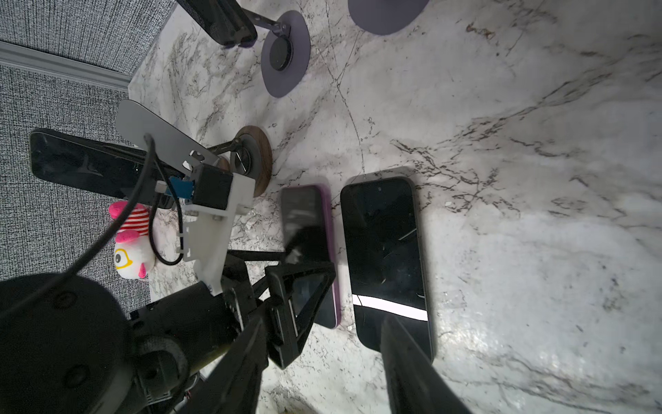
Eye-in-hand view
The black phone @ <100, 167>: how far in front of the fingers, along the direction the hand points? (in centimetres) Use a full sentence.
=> To be level with the black phone @ <100, 167>, the gripper must still advance 21.3 cm.
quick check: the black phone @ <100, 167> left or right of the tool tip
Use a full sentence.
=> The side of the gripper that the black phone @ <100, 167> is on is the left.
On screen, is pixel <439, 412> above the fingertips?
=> No.
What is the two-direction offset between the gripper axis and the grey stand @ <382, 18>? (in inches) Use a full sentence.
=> The in-plane displacement from the gripper axis to the grey stand @ <382, 18> amounts to 2.2 in to the right and 5.0 in up.
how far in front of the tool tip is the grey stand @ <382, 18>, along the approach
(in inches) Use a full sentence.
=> To be level with the grey stand @ <382, 18>, the gripper must still advance 6.9 in.
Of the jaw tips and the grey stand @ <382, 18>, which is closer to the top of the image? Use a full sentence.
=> The grey stand @ <382, 18> is closer to the top edge than the jaw tips.
